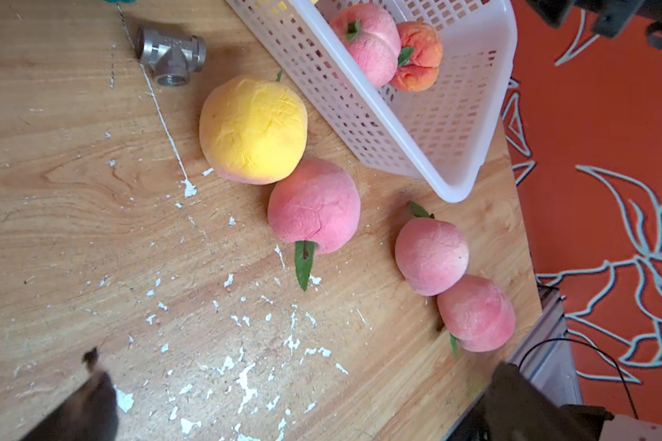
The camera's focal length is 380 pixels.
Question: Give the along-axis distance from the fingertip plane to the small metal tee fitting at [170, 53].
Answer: 22 centimetres

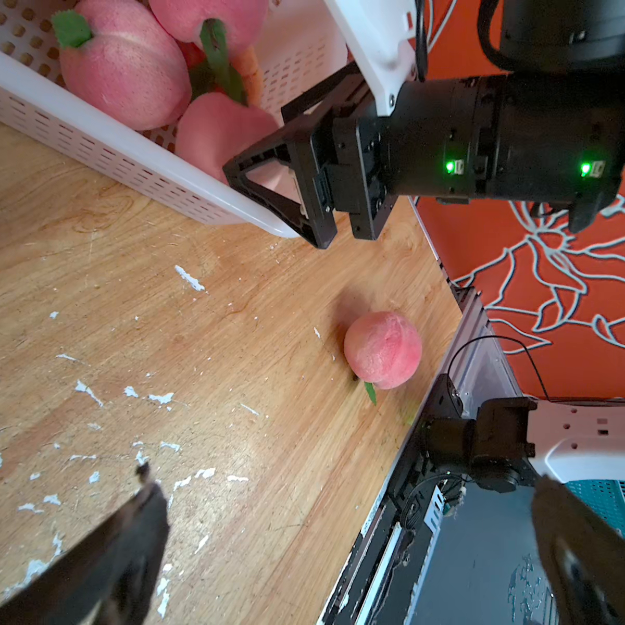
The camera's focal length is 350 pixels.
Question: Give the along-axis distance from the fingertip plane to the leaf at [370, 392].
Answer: 24 centimetres

